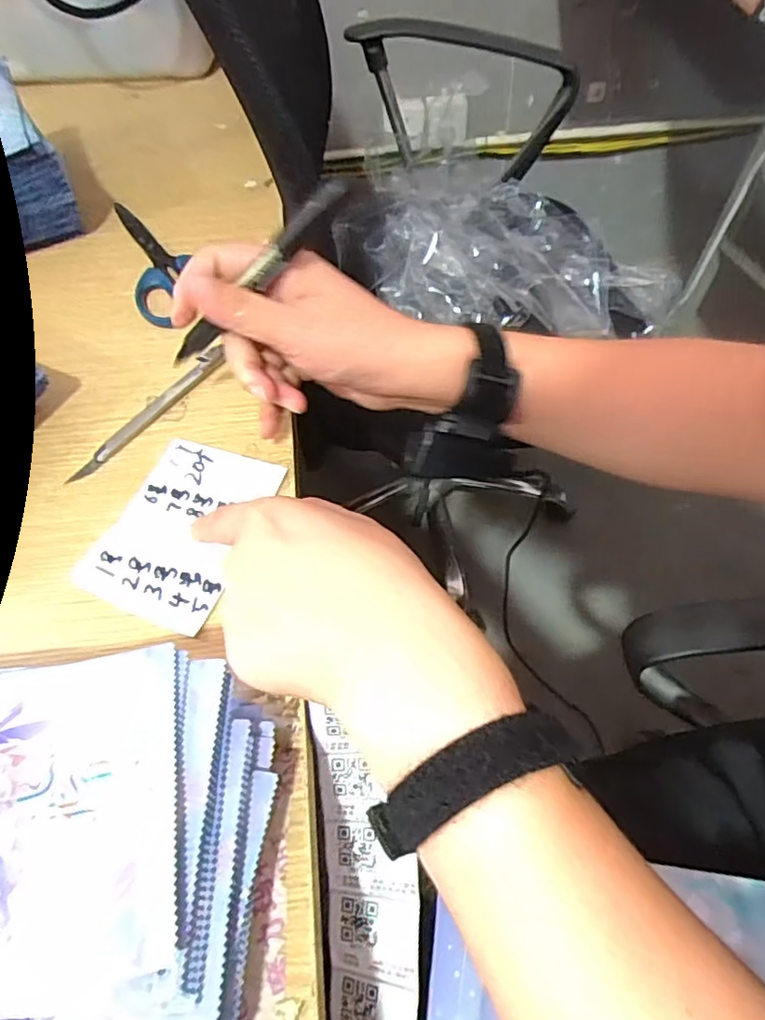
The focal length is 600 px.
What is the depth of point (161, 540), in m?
0.36
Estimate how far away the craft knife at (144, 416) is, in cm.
41.8
